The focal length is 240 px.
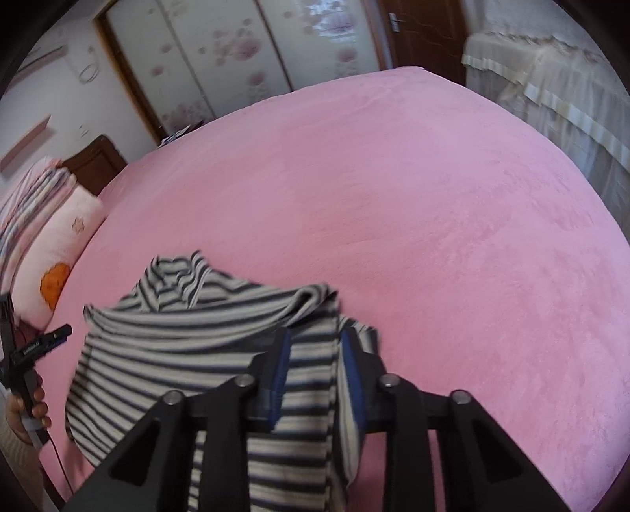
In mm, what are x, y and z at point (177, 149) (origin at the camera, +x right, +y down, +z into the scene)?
(-691, -602, 953)

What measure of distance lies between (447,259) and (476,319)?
64 mm

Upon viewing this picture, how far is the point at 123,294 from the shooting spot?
0.335m

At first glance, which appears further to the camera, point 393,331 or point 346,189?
point 346,189

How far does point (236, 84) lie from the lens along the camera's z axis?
4.655 feet

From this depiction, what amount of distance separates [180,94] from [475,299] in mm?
2387

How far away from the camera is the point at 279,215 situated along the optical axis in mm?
314

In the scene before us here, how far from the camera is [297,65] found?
1313mm

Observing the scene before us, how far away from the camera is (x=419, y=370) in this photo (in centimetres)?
15.3

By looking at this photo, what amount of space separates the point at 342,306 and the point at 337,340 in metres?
0.033

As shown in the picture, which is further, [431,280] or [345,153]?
[345,153]

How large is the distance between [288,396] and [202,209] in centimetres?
37.7

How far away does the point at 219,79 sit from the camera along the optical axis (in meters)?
1.366

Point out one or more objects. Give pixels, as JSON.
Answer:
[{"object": "orange flower", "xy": [54, 285]}]

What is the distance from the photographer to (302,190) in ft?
1.097

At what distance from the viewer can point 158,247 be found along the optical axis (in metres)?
0.383

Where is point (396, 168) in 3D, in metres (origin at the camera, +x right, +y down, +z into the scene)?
(0.115, -0.143, 0.304)

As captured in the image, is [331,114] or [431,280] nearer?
[431,280]
